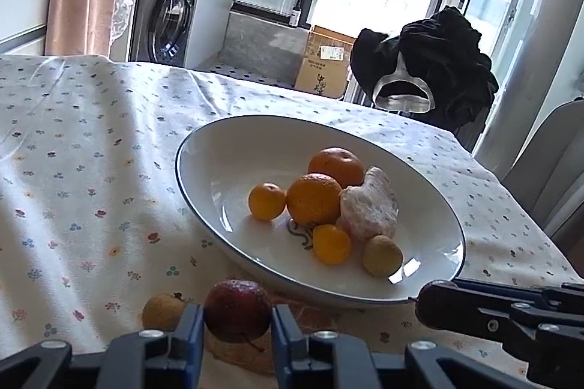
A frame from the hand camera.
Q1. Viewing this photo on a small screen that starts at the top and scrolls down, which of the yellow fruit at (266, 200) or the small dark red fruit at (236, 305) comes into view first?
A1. The yellow fruit.

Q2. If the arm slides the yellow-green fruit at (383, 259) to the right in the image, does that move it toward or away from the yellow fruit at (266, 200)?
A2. Away from.

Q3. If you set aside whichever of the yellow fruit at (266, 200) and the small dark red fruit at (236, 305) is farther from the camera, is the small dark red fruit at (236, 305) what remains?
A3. Yes.

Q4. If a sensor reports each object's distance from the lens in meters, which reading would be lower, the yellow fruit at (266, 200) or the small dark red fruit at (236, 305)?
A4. The small dark red fruit.

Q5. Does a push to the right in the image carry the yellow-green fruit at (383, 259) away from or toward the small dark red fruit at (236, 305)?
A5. Away from.

